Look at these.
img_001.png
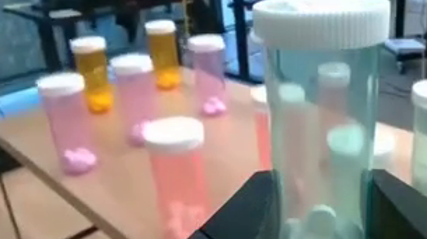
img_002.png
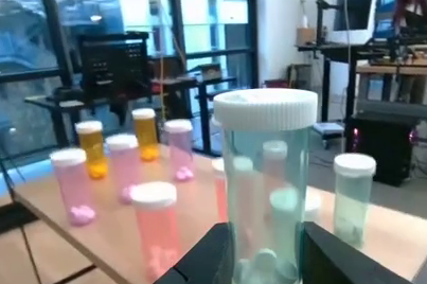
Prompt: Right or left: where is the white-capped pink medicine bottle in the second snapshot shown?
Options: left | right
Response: left

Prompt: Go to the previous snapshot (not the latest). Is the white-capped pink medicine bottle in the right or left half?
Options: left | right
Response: left

